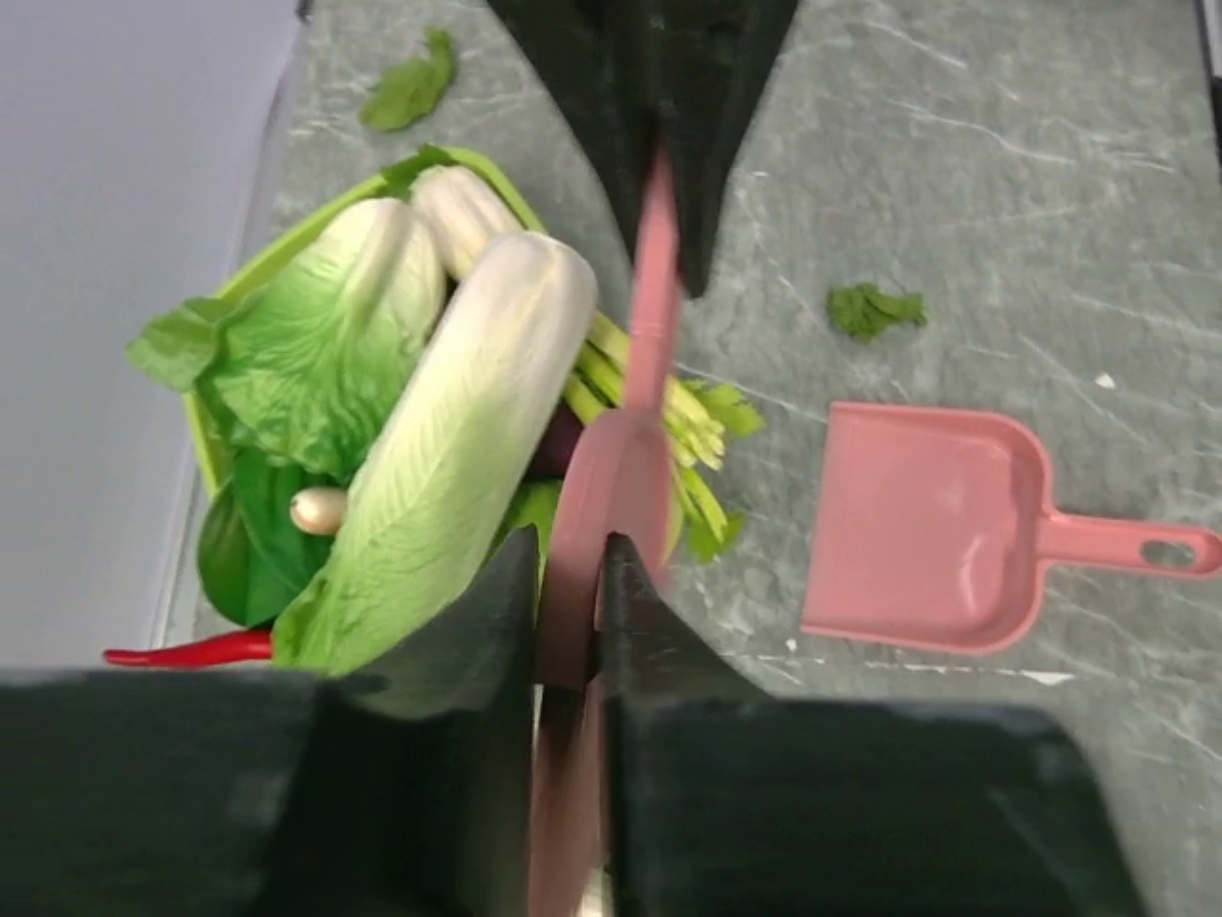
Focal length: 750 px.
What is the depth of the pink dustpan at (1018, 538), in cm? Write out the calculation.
True size ≈ 12.0 cm
Edges: (1004, 645), (1032, 433)
Size in the image = √((1032 − 1004)² + (645 − 433)²) = 214 px
Distance from the camera = focal length × true size ÷ size in the image = 750 × 12.0 ÷ 214 = 42.1 cm
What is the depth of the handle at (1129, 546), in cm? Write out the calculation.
True size ≈ 2.5 cm
Edges: (1127, 570), (1132, 523)
Size in the image = √((1132 − 1127)² + (570 − 523)²) = 47 px
Distance from the camera = focal length × true size ÷ size in the image = 750 × 2.5 ÷ 47 = 39.9 cm
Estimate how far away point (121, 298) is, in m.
0.55
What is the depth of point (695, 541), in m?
0.43
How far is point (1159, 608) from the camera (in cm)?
40.8
